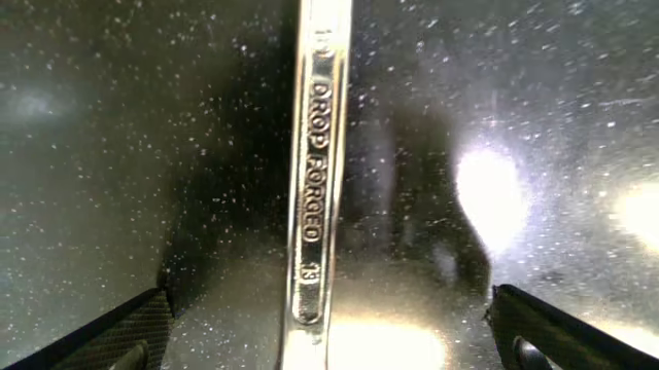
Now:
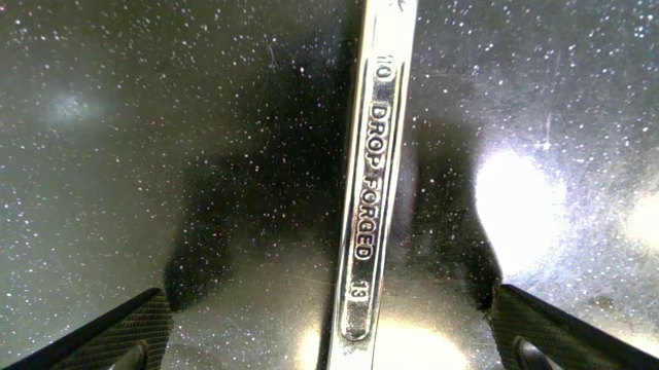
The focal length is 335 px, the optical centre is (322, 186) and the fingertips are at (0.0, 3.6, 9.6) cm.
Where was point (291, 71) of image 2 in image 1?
[233, 50]
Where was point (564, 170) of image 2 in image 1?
[512, 147]
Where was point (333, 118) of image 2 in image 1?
[279, 98]
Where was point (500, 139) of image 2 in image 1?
[448, 117]
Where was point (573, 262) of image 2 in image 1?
[524, 239]
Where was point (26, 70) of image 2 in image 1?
out of view
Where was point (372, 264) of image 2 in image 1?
[321, 245]
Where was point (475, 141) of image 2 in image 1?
[423, 119]
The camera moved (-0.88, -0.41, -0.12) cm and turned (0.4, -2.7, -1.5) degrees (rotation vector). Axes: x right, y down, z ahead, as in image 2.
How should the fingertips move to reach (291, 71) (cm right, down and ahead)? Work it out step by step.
Match in image 1: (233, 50)
Lens distortion: small
With the camera's turn undone = (233, 50) rotated by (-0.4, 2.7, 1.5) degrees = (253, 52)
Disparity in x = 253 − 291 = -38 px
Pixels from centre = 253 − 322 = -69 px
Depth = (focal length × move right − pixels from centre × move ahead) ÷ disparity = (335 × (-0.88) − (-69) × (-0.12)) ÷ (-38) = (-294.8 − 8.28) ÷ (-38) = -303.08 ÷ (-38) = 8.0 cm
Right of the camera = (x − centre x) × depth ÷ focal length = (291 − 322) × 8.0 ÷ 335 = -0.7 cm
Down from the camera = (y − centre y) × depth ÷ focal length = (71 − 186) × 8.0 ÷ 335 = -2.7 cm
Offset = (right, down, depth) − fingertips = (-0.7, -2.7, 8.0) − (0.0, 3.6, 9.6) = (-0.7, -6.3, -1.6) cm
Between the fingers? no
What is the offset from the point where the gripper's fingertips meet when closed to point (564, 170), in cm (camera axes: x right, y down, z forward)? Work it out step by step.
Match in image 1: (512, 147)
Lens distortion: small
With the camera's turn undone = (512, 147) rotated by (-0.4, 2.7, 1.5) degrees = (534, 154)
Disparity in x = 534 − 564 = -30 px
Pixels from centre = 534 − 322 = 212 px
Depth = (focal length × move right − pixels from centre × move ahead) ÷ disparity = (335 × (-0.88) − 212 × (-0.12)) ÷ (-30) = (-294.8 − (-25.44)) ÷ (-30) = -269.36 ÷ (-30) = 9.0 cm
Right of the camera = (x − centre x) × depth ÷ focal length = (564 − 322) × 9.0 ÷ 335 = 6.5 cm
Down from the camera = (y − centre y) × depth ÷ focal length = (170 − 186) × 9.0 ÷ 335 = -0.4 cm
Offset = (right, down, depth) − fingertips = (6.5, -0.4, 9.0) − (0.0, 3.6, 9.6) = (6.5, -4.0, -0.6) cm
Between the fingers? no
